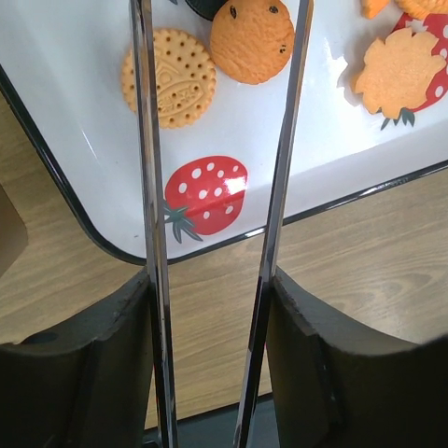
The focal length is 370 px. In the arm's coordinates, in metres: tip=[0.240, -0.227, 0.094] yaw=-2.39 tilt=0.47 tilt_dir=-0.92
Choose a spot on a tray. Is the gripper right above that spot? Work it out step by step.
Tray: at (53, 55)
Spot straight below the gripper: (204, 202)
Gap right in the picture ≈ -0.076 m
Gap up in the picture ≈ 0.082 m
Picture right, in the arm's axes = (cos(yaw), sin(yaw)) = (cos(-2.39), sin(-2.39)) = (-0.731, -0.683)
Picture up, in the arm's axes = (-sin(yaw), cos(yaw)) = (0.683, -0.731)
Move = gap right × picture right + gap up × picture up = -0.076 × (-0.731, -0.683) + 0.082 × (0.683, -0.731) = (0.112, -0.008) m
Goal = tip + move = (0.240, -0.227) + (0.112, -0.008) = (0.352, -0.235) m
Length of the move = √(0.112² + (-0.008)²) = 0.112 m
Lined up (within 0.02 m)? 0.112 ≥ 0.02, so no
